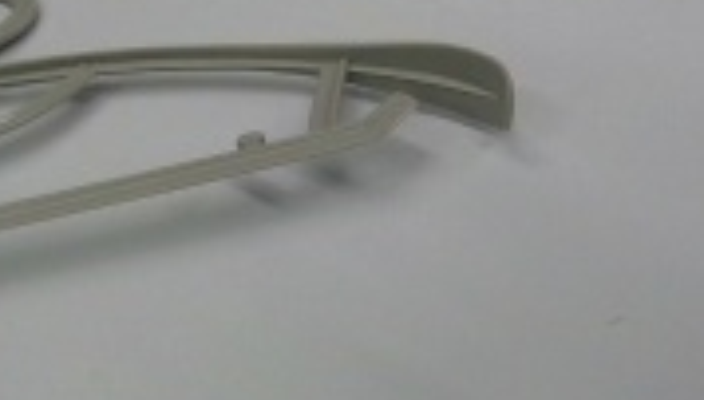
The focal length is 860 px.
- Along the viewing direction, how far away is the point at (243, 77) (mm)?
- 348 millimeters.
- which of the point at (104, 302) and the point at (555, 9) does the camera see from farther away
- The point at (555, 9).
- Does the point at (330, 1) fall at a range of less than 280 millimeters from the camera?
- No.
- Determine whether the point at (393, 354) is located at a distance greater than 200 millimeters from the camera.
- Yes.
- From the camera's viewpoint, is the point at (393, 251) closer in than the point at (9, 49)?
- Yes.
